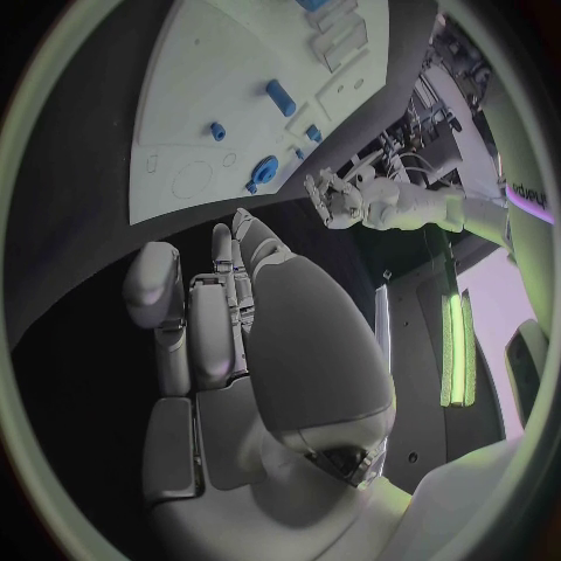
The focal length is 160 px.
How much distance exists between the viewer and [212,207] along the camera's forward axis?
0.981 ft

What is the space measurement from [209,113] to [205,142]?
1.34 inches

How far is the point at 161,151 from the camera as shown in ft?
0.395

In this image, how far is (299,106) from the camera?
0.615 ft

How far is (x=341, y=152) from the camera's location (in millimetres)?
484

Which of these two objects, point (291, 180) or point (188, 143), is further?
point (291, 180)

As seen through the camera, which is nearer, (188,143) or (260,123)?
(188,143)

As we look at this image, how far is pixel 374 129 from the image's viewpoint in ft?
1.390

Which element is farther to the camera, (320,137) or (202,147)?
(320,137)

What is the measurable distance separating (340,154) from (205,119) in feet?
1.817

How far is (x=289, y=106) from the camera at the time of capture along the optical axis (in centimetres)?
12.2

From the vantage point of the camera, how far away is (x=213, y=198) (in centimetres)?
27.0

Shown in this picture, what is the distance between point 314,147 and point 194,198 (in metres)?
0.308

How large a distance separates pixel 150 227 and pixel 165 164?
108mm

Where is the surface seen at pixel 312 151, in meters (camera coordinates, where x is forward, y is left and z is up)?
(0.354, -0.096, 0.271)

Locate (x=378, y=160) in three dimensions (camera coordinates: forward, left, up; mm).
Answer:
(1325, -1126, 1055)

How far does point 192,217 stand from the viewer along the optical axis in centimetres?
27.9
